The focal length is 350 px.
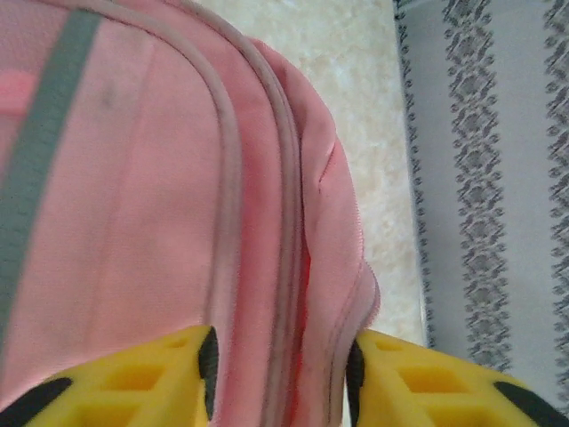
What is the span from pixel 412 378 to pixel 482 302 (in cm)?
64.7

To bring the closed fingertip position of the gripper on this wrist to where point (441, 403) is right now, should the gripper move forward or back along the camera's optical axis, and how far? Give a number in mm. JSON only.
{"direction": "back", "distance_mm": 35}

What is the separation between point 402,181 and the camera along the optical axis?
1.853ft

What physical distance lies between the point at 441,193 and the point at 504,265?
0.515 feet

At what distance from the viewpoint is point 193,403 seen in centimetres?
7.3

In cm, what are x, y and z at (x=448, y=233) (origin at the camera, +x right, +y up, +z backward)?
(31.1, -3.1, -63.7)

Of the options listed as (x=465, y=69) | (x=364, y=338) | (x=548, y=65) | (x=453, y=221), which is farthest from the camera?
(x=453, y=221)

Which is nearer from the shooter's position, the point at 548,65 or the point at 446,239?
the point at 548,65

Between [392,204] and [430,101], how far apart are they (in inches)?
8.39

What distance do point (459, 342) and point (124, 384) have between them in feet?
2.399

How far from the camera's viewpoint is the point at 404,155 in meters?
0.567

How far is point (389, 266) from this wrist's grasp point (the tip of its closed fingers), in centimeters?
48.7

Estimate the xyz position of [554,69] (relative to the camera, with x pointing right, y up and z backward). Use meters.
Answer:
(0.380, 0.202, -0.477)

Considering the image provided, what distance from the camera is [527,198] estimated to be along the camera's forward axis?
53.1cm

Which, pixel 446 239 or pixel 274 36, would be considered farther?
pixel 446 239

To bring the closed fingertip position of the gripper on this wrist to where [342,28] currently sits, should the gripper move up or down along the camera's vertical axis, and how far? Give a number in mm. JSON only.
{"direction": "up", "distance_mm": 287}

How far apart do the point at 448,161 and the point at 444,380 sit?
615mm

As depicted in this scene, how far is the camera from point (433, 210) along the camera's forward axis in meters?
0.649

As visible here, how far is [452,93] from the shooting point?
58.3 centimetres

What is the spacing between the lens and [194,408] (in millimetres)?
73

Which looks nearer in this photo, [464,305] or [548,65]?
[548,65]

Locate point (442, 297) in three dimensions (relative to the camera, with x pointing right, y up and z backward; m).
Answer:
(0.315, -0.156, -0.669)

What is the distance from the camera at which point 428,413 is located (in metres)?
0.057

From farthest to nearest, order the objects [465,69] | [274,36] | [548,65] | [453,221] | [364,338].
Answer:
[453,221] → [465,69] → [548,65] → [274,36] → [364,338]

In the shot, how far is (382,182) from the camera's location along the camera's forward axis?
20.86 inches

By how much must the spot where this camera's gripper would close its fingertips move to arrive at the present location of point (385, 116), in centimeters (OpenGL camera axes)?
(16.2, 18.7, -43.8)

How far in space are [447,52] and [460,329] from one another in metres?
0.496
